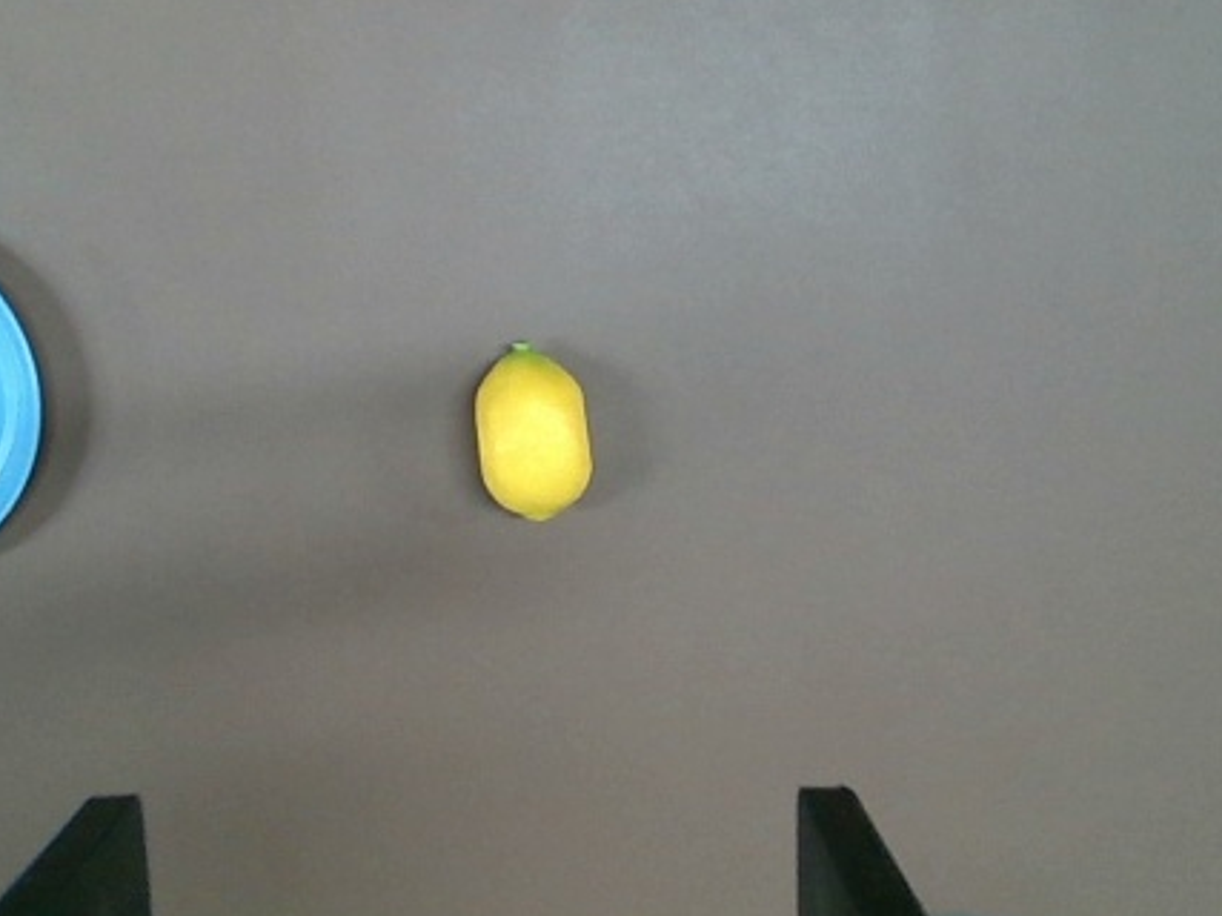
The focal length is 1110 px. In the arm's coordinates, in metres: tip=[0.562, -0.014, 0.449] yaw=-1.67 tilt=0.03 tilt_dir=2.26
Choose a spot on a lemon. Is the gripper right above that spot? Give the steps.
Lemon: at (530, 405)
Spot straight below the gripper: (537, 413)
Offset right in the image ≈ -0.003 m
Offset up in the image ≈ 0.004 m
Image right, in the arm's axes = (cos(yaw), sin(yaw)) = (cos(-1.67), sin(-1.67)) = (-0.099, -0.995)
Image up, in the arm's axes = (-sin(yaw), cos(yaw)) = (0.995, -0.099)
Move = offset right × image right + offset up × image up = -0.003 × (-0.099, -0.995) + 0.004 × (0.995, -0.099) = (0.004, 0.003) m
Target = tip + move = (0.562, -0.014) + (0.004, 0.003) = (0.566, -0.011) m
Length of the move = √(0.004² + 0.003²) = 0.005 m
Lined up (within 0.02 m)? 0.005 < 0.02, so yes
